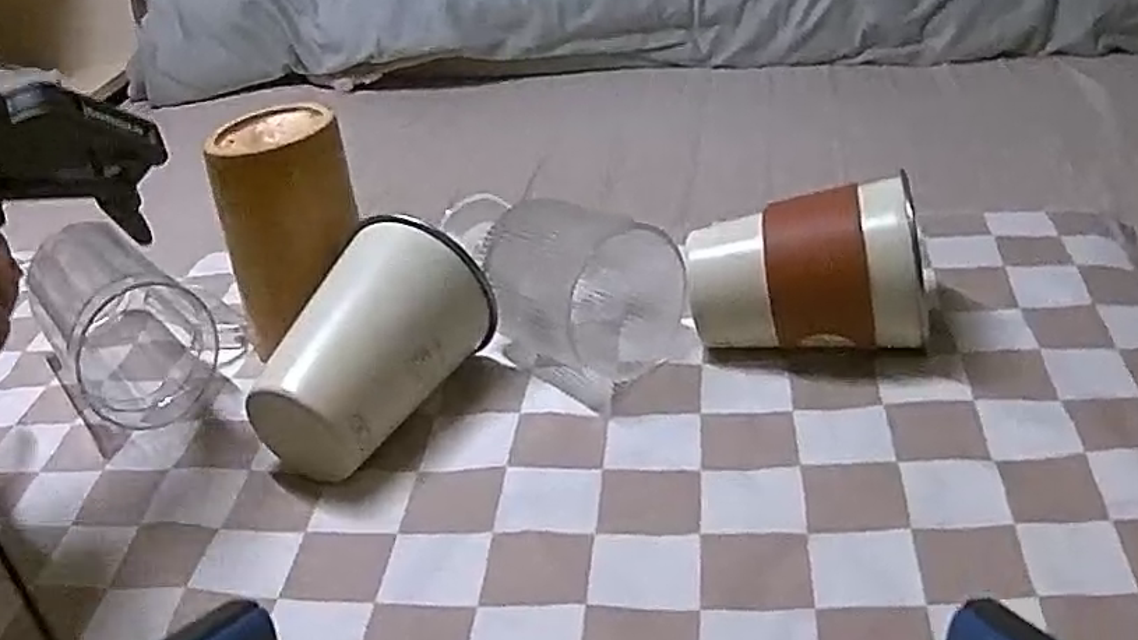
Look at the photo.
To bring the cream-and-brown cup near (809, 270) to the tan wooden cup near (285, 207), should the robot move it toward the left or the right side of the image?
Left
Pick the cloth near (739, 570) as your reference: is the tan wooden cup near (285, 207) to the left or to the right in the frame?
Left
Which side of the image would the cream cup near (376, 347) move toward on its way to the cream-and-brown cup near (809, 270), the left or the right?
Right
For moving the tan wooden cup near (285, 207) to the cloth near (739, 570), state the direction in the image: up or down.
Down
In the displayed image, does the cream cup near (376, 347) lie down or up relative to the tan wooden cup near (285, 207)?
Down
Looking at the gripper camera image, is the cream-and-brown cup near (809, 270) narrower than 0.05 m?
No
